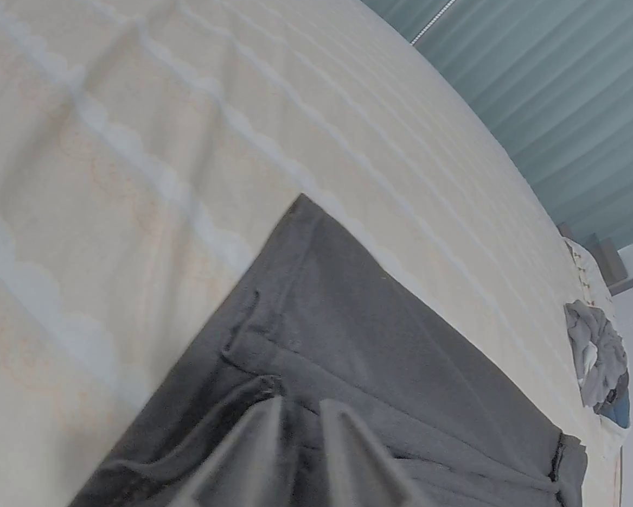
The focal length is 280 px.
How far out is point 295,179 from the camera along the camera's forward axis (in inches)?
7.14

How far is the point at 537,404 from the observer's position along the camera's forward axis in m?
0.27

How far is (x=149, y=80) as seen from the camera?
0.477ft

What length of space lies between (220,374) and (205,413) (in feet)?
0.05

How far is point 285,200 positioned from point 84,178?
10.9 centimetres

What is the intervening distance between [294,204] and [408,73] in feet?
1.89

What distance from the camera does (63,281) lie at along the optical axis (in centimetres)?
8.2

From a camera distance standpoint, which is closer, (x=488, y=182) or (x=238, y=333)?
(x=238, y=333)

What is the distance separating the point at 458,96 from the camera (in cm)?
93.7

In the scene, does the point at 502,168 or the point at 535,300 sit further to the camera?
the point at 502,168

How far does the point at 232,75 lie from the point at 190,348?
0.20m

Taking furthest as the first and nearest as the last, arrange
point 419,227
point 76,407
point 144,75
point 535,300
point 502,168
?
point 502,168
point 535,300
point 419,227
point 144,75
point 76,407

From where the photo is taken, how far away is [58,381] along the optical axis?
2.70 inches

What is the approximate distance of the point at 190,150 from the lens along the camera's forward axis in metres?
0.14

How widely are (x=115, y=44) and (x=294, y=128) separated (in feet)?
0.48

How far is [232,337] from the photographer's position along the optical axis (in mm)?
107

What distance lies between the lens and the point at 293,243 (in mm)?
151

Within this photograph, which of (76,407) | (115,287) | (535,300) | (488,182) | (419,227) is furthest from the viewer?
(488,182)

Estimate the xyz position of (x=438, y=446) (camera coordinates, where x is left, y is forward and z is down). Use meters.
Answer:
(-0.073, 0.137, 0.112)

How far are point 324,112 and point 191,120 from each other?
0.441ft

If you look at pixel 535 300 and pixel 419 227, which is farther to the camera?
pixel 535 300

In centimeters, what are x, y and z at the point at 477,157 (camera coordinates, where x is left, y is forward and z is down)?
(-34.9, 54.8, -20.7)

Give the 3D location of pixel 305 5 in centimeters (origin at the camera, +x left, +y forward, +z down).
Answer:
(1.4, 41.9, -46.0)
